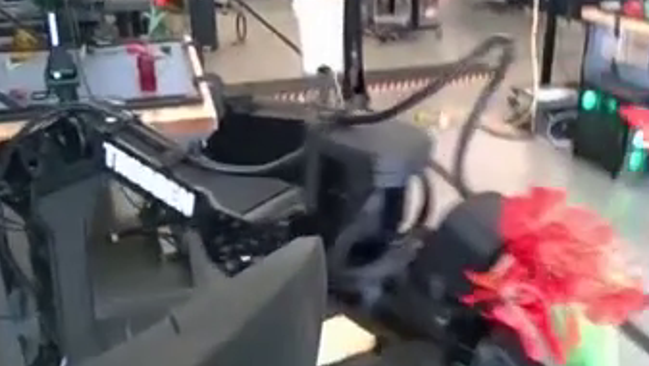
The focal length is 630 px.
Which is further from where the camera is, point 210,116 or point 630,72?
point 630,72

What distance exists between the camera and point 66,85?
199.2 centimetres

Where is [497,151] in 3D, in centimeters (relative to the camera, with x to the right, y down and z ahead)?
(114.3, -21.0, 401.2)

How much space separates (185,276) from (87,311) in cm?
165.9

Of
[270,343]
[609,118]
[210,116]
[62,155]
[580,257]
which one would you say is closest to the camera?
[270,343]

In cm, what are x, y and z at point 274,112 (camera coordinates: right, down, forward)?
(-21.8, -32.6, 295.4)

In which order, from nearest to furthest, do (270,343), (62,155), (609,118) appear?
(270,343) < (62,155) < (609,118)

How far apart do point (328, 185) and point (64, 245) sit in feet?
0.953

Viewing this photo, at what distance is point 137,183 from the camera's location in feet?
1.731

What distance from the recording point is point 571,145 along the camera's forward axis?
400.2cm

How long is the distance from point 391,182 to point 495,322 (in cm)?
9.9

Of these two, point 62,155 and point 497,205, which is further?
point 62,155

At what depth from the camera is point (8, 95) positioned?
209.1 centimetres

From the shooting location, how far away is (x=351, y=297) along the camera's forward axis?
401 millimetres

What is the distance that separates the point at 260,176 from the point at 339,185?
12.9 cm

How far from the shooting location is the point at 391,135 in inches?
15.42

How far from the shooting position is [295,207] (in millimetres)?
460

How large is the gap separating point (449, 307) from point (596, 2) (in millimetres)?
4239

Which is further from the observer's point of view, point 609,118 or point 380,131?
point 609,118

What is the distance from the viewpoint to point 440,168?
377.8 centimetres

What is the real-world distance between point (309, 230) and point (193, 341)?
0.362m

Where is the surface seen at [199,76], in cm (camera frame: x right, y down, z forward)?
(-44.0, -38.8, 235.0)

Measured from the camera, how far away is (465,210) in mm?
355
